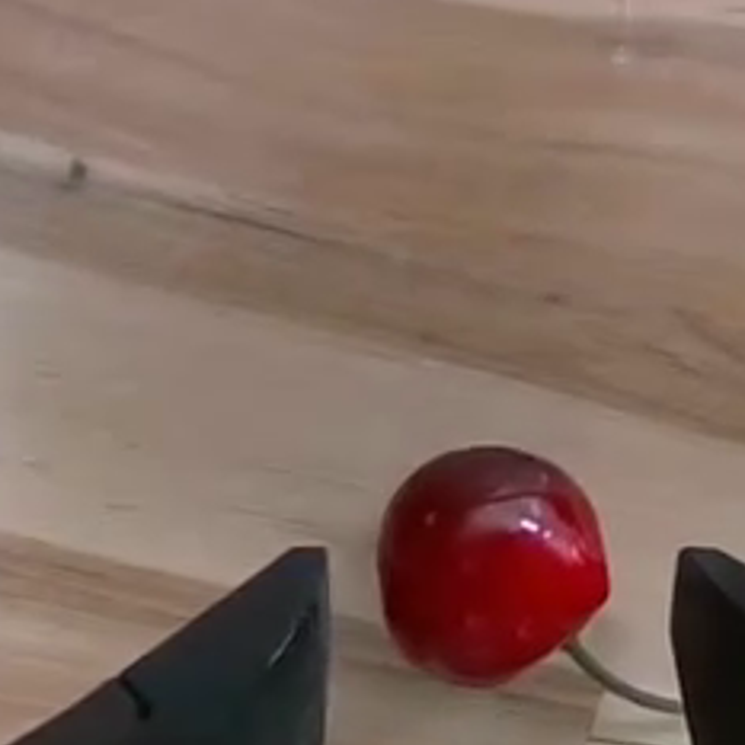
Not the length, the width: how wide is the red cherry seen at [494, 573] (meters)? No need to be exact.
0.02 meters
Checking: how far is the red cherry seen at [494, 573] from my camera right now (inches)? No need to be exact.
4 inches
